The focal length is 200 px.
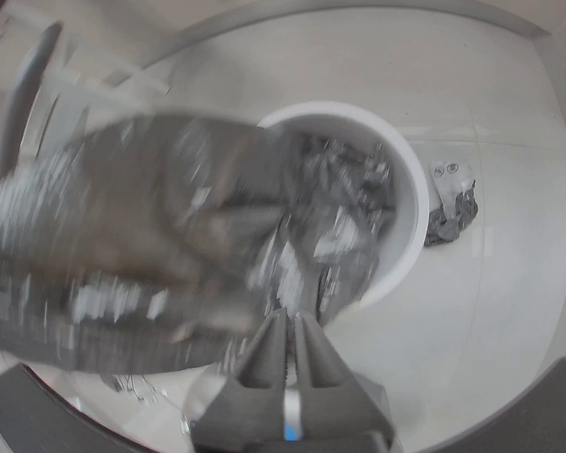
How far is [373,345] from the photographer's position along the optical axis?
1.381 ft

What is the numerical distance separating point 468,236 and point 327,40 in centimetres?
61.0

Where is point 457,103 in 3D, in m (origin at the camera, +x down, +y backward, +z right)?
(-0.289, -0.318, 0.427)

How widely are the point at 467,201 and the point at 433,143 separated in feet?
0.528

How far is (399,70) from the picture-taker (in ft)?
1.136

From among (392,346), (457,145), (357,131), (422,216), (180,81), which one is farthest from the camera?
(180,81)

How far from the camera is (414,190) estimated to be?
168 mm

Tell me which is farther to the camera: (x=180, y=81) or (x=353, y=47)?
(x=180, y=81)

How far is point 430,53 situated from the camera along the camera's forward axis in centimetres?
31.4

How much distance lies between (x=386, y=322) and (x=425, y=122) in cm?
47.9

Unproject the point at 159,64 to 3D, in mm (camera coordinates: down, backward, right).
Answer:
(-606, -527, -485)

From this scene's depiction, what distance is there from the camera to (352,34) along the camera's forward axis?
0.361 m

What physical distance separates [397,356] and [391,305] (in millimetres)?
155

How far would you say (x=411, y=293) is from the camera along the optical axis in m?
0.394

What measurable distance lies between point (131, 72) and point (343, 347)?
950mm

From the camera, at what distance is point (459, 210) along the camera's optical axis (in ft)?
0.961

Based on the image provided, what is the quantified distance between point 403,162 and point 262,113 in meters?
0.396

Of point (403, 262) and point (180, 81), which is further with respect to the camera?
point (180, 81)

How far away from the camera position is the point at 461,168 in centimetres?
28.5

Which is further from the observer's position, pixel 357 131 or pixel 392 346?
pixel 392 346

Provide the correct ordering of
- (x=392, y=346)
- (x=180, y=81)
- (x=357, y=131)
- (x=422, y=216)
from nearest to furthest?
1. (x=422, y=216)
2. (x=357, y=131)
3. (x=392, y=346)
4. (x=180, y=81)

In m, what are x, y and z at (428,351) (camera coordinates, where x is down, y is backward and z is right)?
(0.332, -0.386, 0.370)

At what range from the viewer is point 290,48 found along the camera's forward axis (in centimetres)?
40.8
